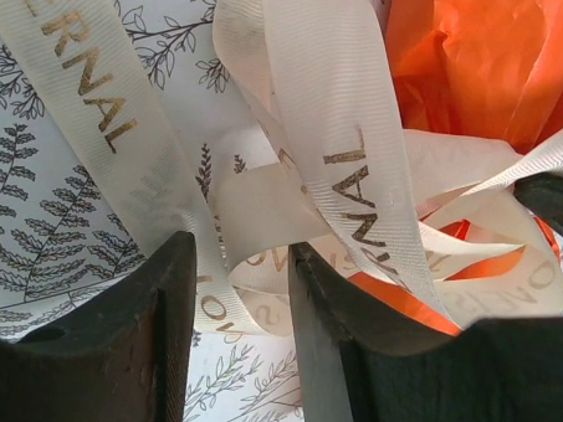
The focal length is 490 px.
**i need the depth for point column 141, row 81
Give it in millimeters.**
About 117 mm

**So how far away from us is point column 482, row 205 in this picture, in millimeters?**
About 159 mm

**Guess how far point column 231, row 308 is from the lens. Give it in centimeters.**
About 16.8 cm

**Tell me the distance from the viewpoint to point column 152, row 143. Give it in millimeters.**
About 127 mm

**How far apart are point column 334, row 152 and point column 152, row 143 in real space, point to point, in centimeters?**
About 4.9 cm

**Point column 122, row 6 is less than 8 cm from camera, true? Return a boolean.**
False

